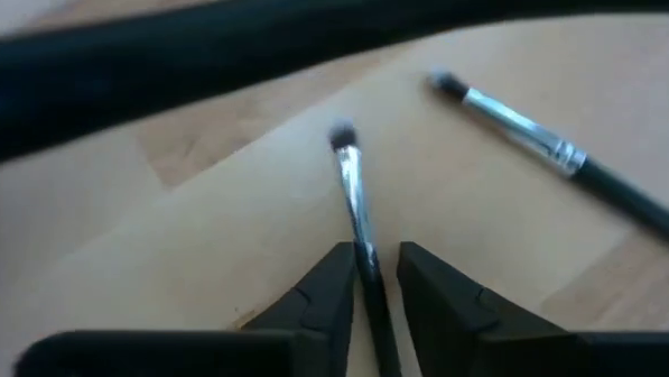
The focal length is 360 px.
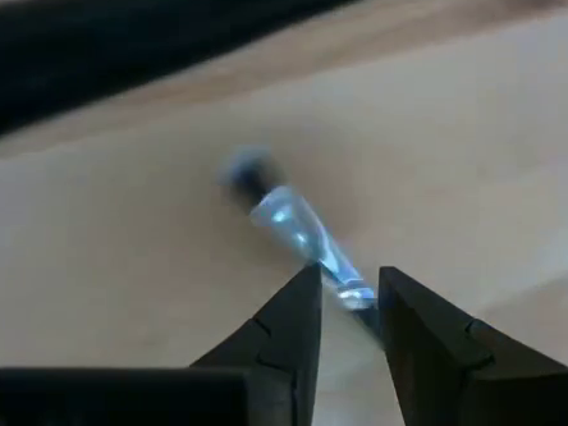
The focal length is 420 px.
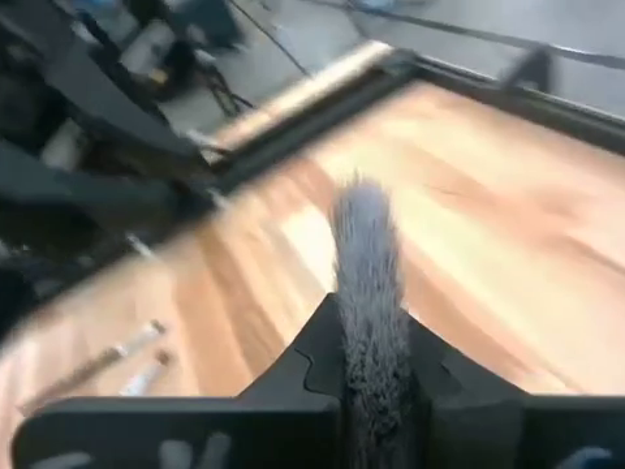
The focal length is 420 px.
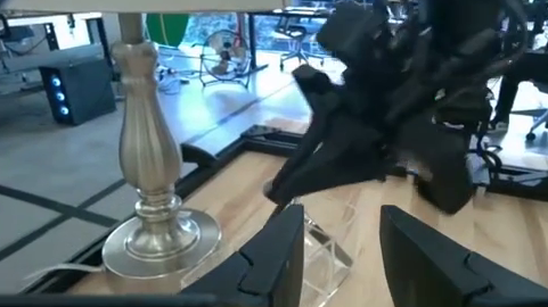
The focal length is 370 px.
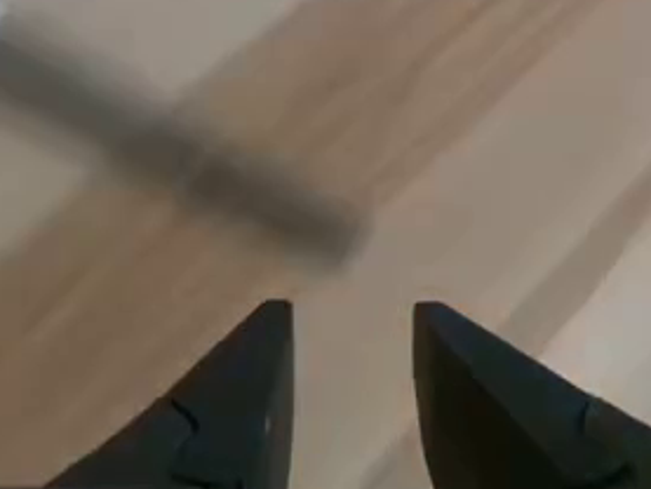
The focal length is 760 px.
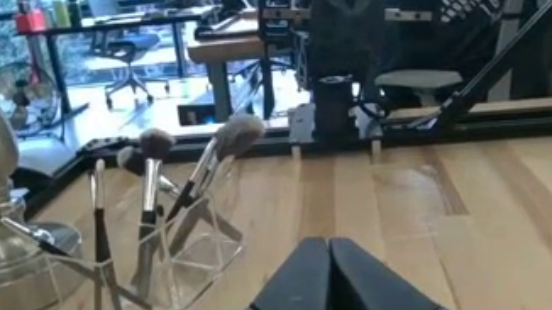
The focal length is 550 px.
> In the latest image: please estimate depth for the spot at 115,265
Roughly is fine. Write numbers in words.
twenty inches
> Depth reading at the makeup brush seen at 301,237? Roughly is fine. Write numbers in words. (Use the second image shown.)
five inches
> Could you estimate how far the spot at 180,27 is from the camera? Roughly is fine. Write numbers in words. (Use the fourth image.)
two hundred four inches
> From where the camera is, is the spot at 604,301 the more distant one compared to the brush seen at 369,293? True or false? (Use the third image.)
true
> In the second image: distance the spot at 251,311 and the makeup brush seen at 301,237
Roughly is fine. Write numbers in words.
one inch
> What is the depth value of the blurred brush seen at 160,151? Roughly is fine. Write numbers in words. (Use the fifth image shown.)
six inches
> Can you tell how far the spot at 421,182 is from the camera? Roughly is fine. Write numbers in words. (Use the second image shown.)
five inches
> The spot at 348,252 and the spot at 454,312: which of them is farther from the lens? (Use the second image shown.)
the spot at 348,252
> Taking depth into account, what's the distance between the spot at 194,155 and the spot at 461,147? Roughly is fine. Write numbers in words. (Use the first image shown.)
three inches
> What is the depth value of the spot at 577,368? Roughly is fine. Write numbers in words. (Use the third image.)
ten inches
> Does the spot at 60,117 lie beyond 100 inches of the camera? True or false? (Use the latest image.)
true
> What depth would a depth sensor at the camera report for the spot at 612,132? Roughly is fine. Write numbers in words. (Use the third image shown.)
fourteen inches
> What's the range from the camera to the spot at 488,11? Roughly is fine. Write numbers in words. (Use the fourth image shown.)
nine inches
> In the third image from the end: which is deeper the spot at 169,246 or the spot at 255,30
the spot at 255,30
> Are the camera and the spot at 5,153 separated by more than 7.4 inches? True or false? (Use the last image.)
true
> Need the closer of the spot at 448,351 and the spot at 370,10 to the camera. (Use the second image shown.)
the spot at 448,351
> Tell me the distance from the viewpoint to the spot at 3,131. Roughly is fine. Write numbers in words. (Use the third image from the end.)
one hundred twenty-seven inches
